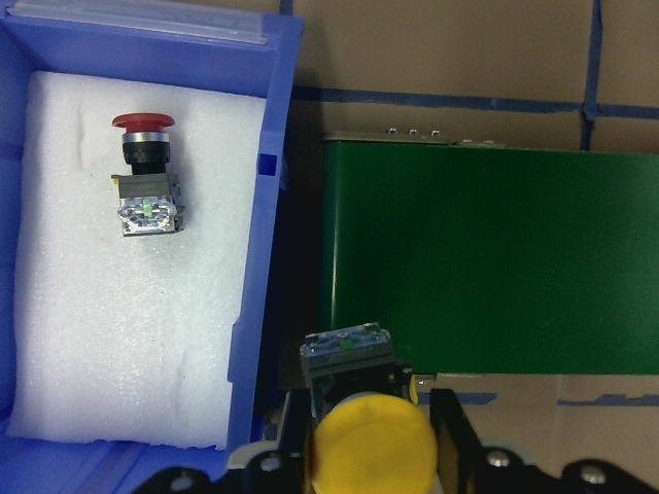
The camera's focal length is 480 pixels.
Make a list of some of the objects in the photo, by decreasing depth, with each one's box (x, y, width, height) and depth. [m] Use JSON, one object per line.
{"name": "white foam sheet", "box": [8, 72, 257, 376], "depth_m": 0.339}
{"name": "green conveyor belt", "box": [321, 142, 338, 232], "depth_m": 0.312}
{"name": "blue plastic bin", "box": [0, 4, 302, 489], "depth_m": 0.309}

